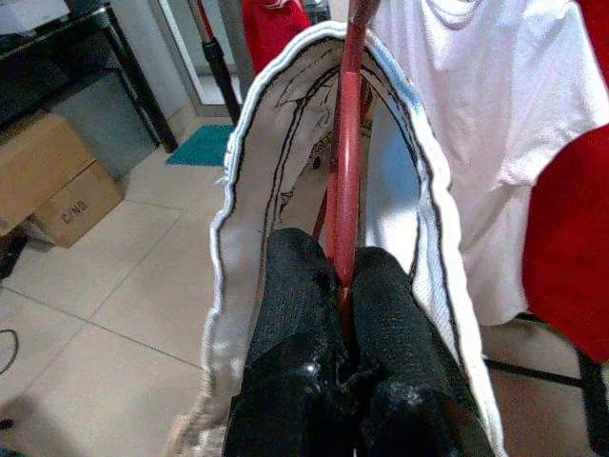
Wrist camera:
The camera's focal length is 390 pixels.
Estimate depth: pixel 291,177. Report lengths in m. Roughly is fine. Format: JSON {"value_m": 0.16}
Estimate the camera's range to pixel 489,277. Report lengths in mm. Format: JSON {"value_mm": 642}
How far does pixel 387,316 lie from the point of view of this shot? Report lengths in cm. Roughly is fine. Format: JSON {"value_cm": 6}
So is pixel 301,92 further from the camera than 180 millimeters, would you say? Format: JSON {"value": false}
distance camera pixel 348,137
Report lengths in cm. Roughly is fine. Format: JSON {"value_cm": 9}
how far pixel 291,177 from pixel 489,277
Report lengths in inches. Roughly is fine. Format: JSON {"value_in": 23}
